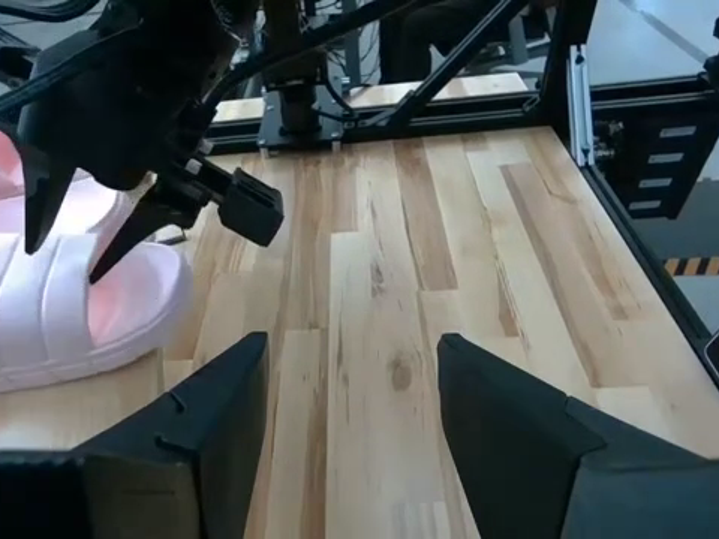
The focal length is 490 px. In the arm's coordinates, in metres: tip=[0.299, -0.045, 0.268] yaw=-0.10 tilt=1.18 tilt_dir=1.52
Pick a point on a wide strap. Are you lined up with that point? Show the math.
Wide strap: at (15, 316)
Where the gripper would land if it went straight down: below the image
Gap right in the image ≈ -0.185 m
Gap up in the image ≈ 0.109 m
Image right, in the arm's axes = (cos(yaw), sin(yaw)) = (cos(-0.10), sin(-0.10)) = (0.995, -0.100)
Image up, in the arm's axes = (-sin(yaw), cos(yaw)) = (0.100, 0.995)
Move = gap right · image right + gap up · image up = -0.185 · (0.995, -0.100) + 0.109 · (0.100, 0.995) = (-0.173, 0.127) m
Target = tip + move = (0.299, -0.045) + (-0.173, 0.127) = (0.126, 0.082) m
Length of the move = √((-0.173)² + 0.127²) = 0.215 m
Lined up (within 0.02 m)? 0.215 ≥ 0.02, so no
